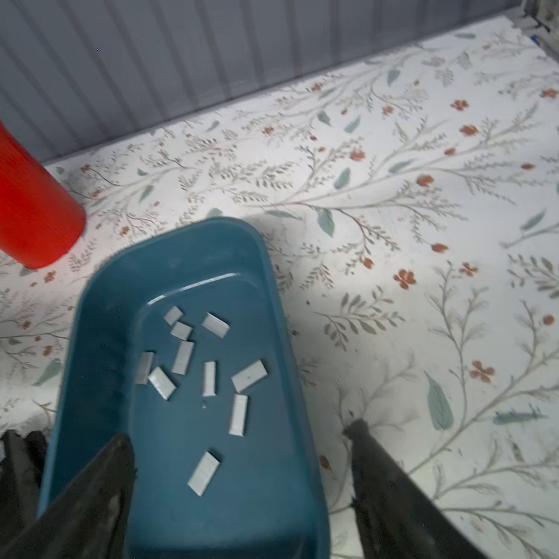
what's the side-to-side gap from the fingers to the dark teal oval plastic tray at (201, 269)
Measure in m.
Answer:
left 0.036
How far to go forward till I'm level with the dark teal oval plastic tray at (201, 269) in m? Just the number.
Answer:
0.208
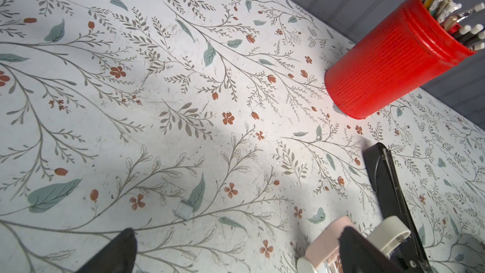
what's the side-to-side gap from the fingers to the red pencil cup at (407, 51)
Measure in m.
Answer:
right 0.215
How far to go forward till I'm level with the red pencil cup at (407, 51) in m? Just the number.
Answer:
0.202
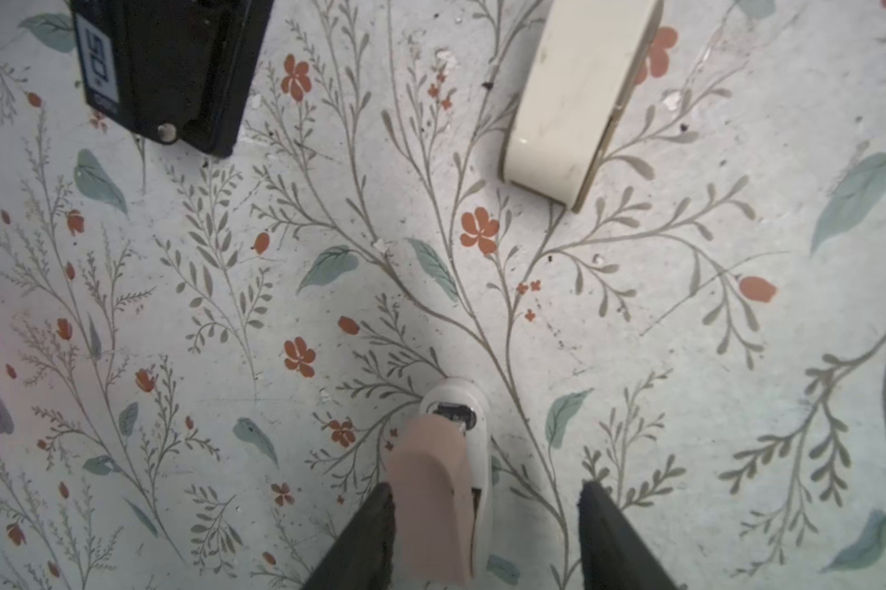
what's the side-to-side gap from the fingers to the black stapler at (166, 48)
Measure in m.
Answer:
left 0.101
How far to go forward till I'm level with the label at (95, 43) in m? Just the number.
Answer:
0.076
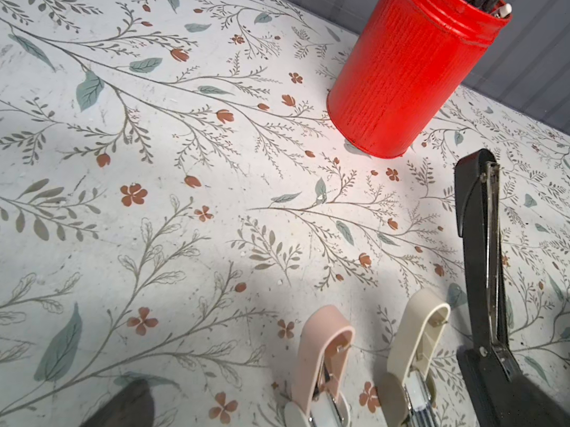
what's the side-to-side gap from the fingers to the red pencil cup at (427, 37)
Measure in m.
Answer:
right 0.082
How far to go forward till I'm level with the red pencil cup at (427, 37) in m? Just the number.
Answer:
0.240
